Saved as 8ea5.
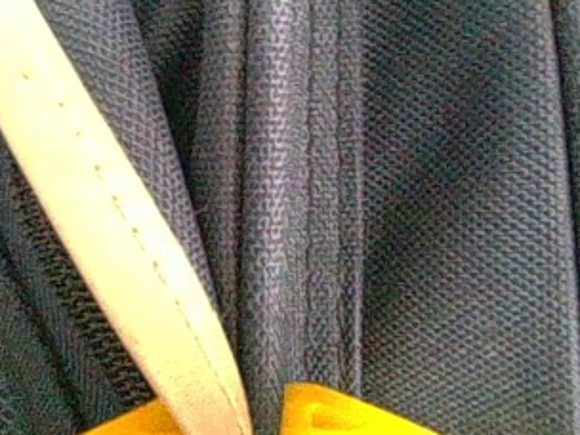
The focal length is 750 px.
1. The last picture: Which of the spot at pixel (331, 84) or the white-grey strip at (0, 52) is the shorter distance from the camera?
the white-grey strip at (0, 52)
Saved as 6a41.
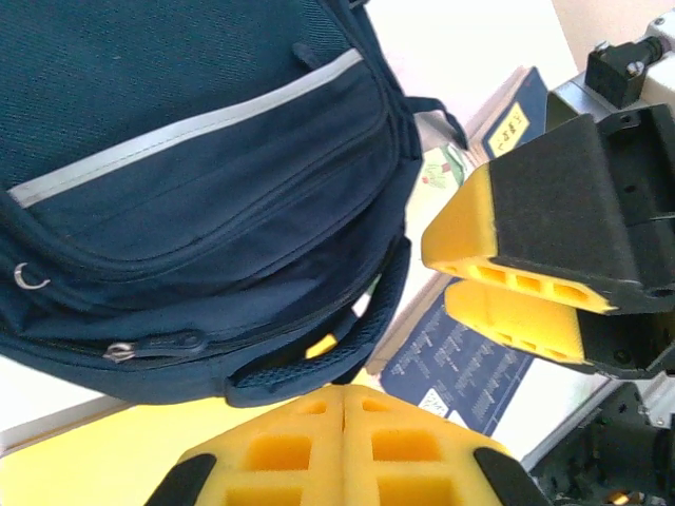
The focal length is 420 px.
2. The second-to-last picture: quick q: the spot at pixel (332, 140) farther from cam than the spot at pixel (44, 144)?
yes
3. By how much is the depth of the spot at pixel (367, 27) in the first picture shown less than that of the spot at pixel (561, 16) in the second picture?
52.4cm
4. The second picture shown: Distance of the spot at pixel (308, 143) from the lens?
24.9cm
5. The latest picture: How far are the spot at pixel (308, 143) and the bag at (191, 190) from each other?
7.6cm
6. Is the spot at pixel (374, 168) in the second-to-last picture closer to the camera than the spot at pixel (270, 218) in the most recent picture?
yes
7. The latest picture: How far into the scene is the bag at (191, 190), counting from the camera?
21.1cm
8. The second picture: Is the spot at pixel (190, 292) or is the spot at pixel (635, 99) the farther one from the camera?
the spot at pixel (190, 292)
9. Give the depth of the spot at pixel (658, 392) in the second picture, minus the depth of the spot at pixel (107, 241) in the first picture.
44.2cm
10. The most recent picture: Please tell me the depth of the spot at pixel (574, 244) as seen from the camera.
11.2cm
